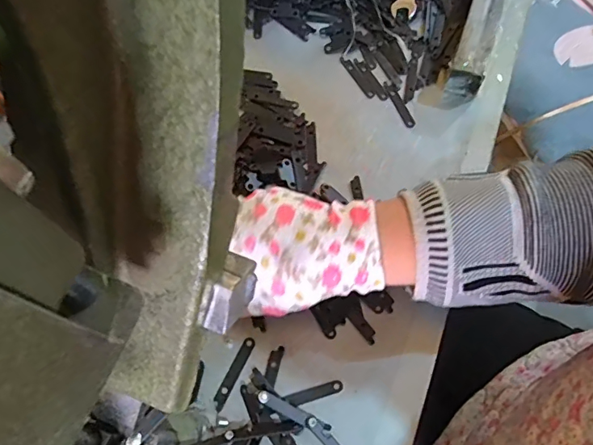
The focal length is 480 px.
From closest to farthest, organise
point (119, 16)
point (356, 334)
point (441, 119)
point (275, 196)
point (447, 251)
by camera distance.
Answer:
1. point (119, 16)
2. point (447, 251)
3. point (275, 196)
4. point (356, 334)
5. point (441, 119)

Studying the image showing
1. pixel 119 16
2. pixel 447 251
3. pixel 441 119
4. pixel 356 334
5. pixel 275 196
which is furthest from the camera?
pixel 441 119

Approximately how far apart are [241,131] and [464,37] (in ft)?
0.72

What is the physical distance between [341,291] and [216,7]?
22.7 centimetres

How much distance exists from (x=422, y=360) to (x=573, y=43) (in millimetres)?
676

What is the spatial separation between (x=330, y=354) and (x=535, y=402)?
0.14 metres

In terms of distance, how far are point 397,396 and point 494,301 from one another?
9.5cm

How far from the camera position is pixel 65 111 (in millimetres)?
115

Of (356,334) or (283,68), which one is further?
(283,68)

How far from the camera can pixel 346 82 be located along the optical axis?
46.1cm

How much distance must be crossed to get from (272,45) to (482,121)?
21.5 centimetres

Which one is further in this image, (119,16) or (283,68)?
(283,68)

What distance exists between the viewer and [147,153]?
0.446 ft

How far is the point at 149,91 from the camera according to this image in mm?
126

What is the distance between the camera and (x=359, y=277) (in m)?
0.30

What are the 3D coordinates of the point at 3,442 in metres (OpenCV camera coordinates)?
(-0.056, 0.042, 0.093)

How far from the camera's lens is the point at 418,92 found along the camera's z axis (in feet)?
1.48

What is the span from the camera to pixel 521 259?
0.30 meters

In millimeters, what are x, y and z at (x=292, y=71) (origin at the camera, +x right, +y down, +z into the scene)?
(-3, -145, 466)

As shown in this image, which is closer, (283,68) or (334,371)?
(334,371)

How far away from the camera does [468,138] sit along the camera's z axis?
0.42 m

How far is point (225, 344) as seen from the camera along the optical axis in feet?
1.18

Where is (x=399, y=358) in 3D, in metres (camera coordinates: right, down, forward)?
(0.075, 0.099, 0.350)
